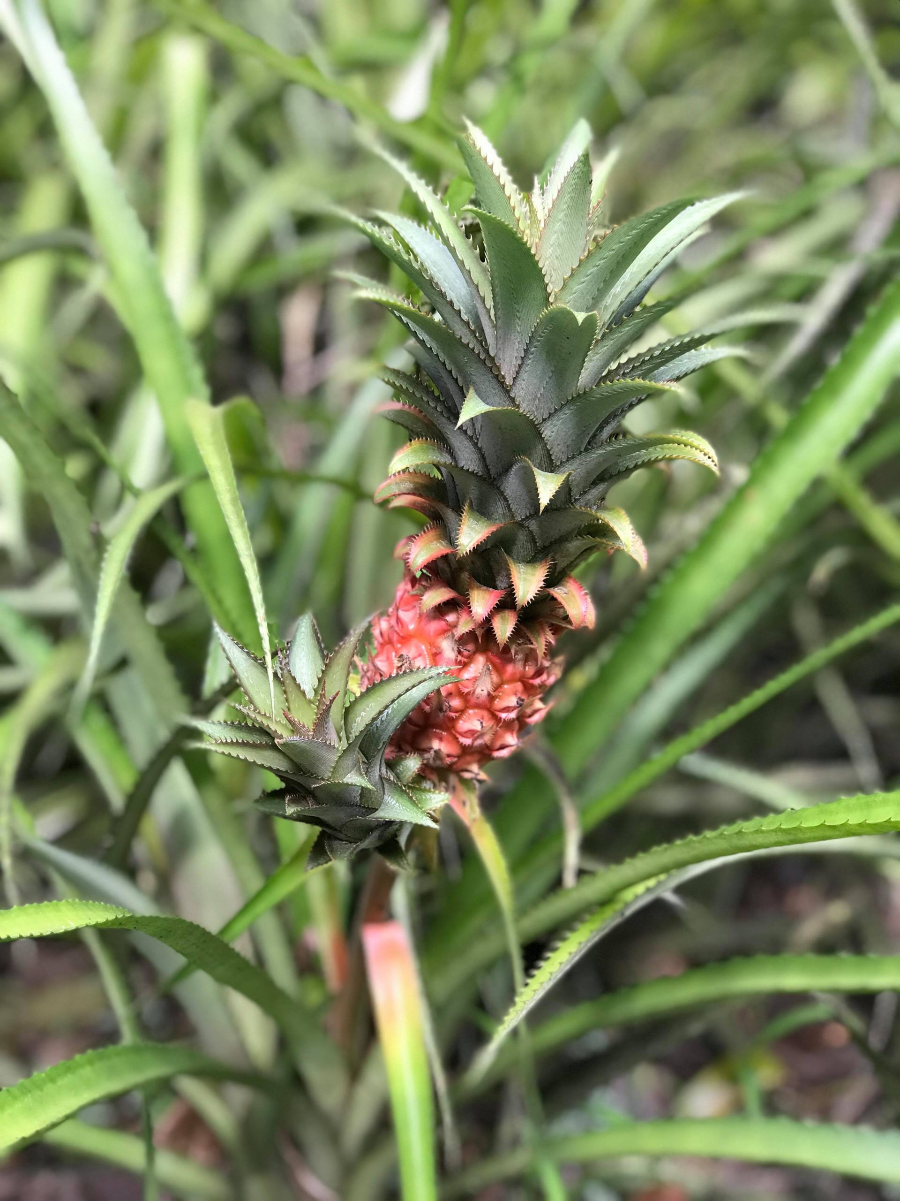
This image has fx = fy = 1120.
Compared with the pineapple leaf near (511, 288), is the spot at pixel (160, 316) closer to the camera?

No.

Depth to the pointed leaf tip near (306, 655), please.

37.5 cm.

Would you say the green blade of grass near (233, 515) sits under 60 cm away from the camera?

Yes.

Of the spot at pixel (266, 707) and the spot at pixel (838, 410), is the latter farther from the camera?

Yes.

